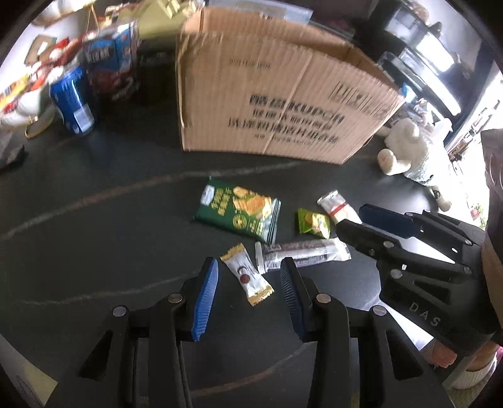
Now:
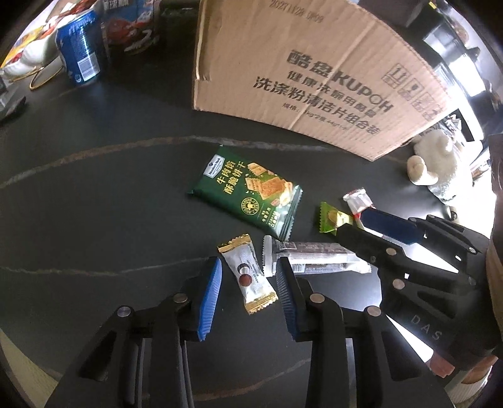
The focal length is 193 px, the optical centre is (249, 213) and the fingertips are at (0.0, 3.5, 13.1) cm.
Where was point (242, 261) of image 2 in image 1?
[240, 264]
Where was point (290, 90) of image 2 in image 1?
[257, 124]
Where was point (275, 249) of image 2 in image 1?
[264, 251]
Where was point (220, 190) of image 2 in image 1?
[215, 213]
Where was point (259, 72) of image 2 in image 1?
[230, 114]
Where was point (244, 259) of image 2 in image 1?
[241, 262]
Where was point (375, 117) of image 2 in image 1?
[332, 129]
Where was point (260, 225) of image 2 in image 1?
[250, 235]
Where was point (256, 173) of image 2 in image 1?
[240, 195]
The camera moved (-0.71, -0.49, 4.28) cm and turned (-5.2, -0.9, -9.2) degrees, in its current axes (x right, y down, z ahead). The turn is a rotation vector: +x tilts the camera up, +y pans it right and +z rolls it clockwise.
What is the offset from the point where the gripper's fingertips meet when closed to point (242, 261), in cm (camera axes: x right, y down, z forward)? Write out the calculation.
In image 1: (240, 264)
Lens distortion: small
With the camera's turn undone = (240, 264) rotated by (5.2, 0.9, 9.2) degrees = (237, 244)
Disparity in y = 244 - 261 = -17 px
Pixels from centre = 244 - 213 = 31 px
Depth = (focal length * move down - pixels from centre * move ahead) / disparity = (193 * (-0.49) - 31 * 4.28) / (-17) = (-94.57 - 132.68) / (-17) = -227.25 / (-17) = 13.4 cm
Right of the camera = (x - centre x) * depth / focal length = (242 - 249) * 13.4 / 193 = -0.5 cm
Down from the camera = (y - centre y) * depth / focal length = (261 - 213) * 13.4 / 193 = 3.3 cm
Offset = (right, down, depth) - fingertips = (-0.5, 3.3, 13.4) - (0.0, 3.5, 13.1) = (-0.5, -0.2, 0.3) cm
Between the fingers? yes
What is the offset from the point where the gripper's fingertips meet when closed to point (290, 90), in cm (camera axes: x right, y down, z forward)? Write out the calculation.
In image 1: (257, 124)
Lens distortion: too large to triangulate
Depth: about 13.5 cm
Right of the camera: about 3.4 cm
Down from the camera: about -10.2 cm
Offset = (right, down, depth) - fingertips = (3.4, -10.2, 13.5) - (0.0, 3.5, 13.1) = (3.4, -13.7, 0.4) cm
Between the fingers? no
